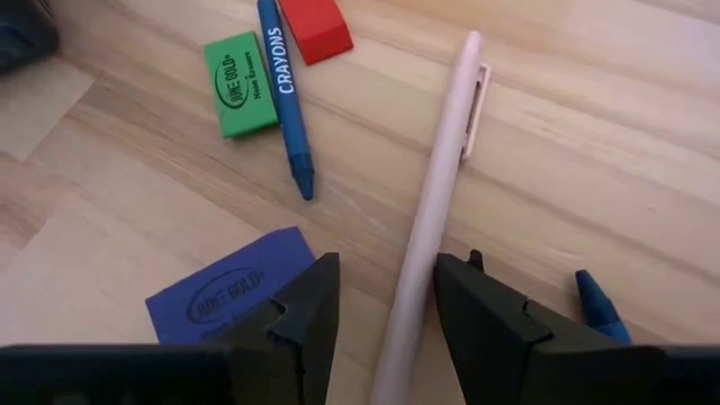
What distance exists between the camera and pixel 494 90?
12.9 cm

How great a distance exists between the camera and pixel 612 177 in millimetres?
115

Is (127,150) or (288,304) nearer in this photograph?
(288,304)

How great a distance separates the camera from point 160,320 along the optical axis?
4.20 inches

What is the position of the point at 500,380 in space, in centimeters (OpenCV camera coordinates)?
(2.7, 3.3, 6.9)

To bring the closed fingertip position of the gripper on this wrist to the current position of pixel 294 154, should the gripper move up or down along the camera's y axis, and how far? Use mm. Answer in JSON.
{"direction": "up", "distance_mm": 35}

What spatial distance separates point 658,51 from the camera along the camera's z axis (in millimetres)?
128

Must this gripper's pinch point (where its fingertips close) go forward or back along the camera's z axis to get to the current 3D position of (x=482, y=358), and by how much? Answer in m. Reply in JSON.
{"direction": "back", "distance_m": 0.033}

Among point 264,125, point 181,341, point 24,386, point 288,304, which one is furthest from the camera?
point 264,125

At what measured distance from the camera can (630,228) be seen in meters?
0.11

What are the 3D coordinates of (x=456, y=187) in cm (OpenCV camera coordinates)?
(3.2, -0.6, 11.8)

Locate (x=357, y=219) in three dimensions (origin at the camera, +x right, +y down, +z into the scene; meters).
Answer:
(0.000, 0.005, 0.117)

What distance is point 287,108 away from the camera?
0.13m

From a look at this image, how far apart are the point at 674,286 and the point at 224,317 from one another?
129 mm

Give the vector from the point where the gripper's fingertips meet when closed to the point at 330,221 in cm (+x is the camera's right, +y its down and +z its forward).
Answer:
(-1.9, -1.3, 0.9)

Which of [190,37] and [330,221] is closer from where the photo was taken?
[330,221]

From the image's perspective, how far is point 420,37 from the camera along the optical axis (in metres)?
0.14

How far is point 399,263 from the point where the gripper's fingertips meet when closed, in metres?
0.004

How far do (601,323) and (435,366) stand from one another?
1.80 inches

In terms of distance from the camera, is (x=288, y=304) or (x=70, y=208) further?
(x=70, y=208)

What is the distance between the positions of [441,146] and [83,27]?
0.16 metres

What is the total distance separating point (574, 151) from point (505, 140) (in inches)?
0.86

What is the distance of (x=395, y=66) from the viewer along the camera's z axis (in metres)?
0.14

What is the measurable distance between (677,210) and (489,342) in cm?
8.4

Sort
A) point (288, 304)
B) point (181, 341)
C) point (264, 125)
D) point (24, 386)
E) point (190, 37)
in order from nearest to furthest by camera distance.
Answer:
point (24, 386) → point (288, 304) → point (181, 341) → point (264, 125) → point (190, 37)

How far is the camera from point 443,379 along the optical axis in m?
0.10

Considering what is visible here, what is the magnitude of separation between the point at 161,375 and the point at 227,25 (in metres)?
0.15
